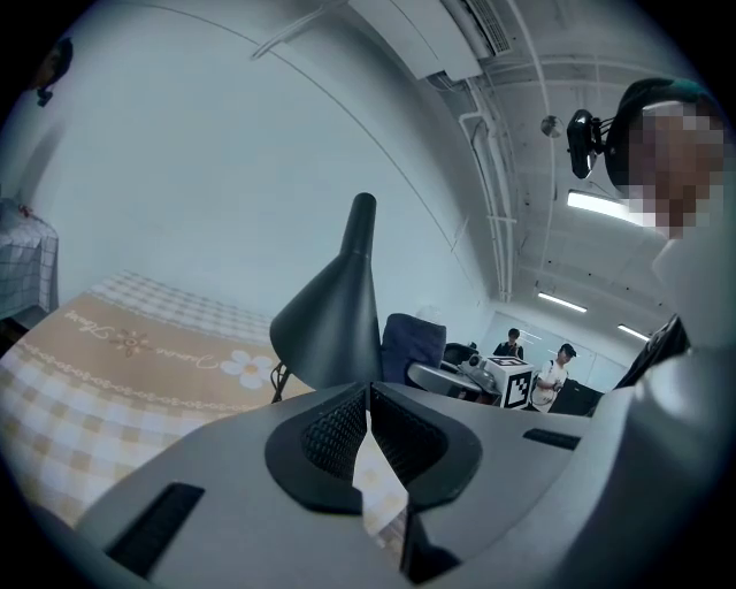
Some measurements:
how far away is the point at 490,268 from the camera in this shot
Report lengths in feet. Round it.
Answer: 11
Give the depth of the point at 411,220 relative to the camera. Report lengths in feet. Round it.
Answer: 5
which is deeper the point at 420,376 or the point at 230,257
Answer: point at 230,257
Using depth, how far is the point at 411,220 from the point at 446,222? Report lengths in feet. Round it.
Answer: 2
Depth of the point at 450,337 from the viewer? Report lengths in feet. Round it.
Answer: 10
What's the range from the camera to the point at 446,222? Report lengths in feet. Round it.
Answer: 6
